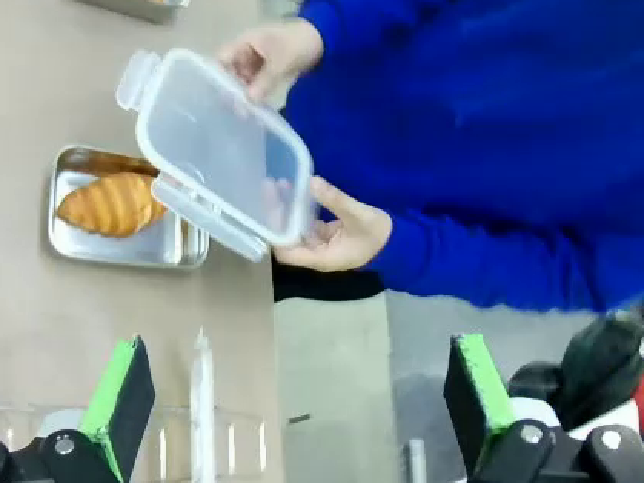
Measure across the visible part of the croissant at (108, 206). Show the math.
Physical size ≈ 6.9 cm
Edges: (97, 181), (123, 237)
Size in the image = √((123 - 97)² + (237 - 181)²) = 62 px
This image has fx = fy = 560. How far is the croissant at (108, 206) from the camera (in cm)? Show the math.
Depth = focal length · physical size / size in the image = 560 · 6.9 / 62 = 62.3 cm
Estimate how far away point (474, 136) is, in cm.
56.2
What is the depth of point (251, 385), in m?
0.661
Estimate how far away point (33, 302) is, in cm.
55.5
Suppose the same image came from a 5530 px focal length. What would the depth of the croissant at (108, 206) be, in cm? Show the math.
Depth = focal length · physical size / size in the image = 5530 · 6.9 / 62 = 615.4 cm
